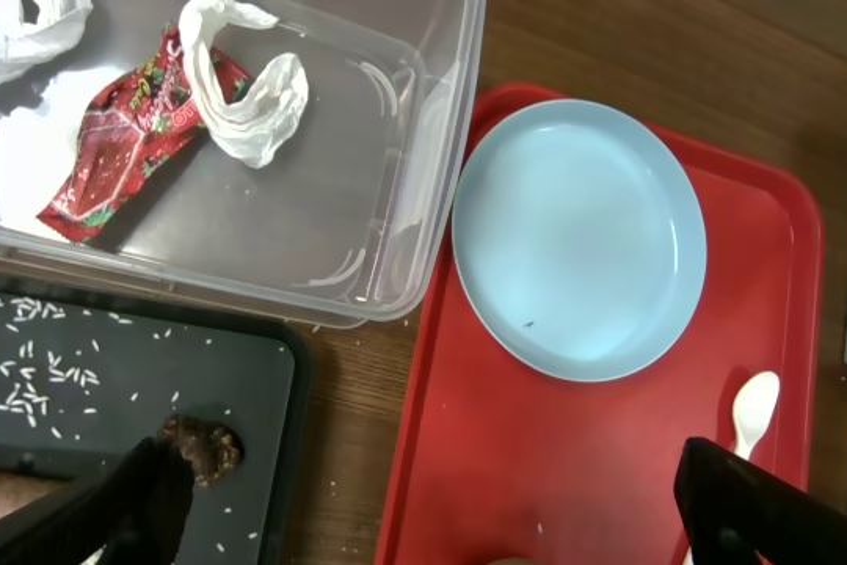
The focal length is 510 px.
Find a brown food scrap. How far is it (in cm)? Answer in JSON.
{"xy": [206, 448], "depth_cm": 26.4}
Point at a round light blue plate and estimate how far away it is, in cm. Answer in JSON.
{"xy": [577, 240], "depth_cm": 34.8}
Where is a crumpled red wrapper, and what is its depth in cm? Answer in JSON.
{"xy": [127, 132], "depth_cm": 26.9}
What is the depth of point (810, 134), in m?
0.419
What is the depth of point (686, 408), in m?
0.358
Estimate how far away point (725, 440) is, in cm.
36.3
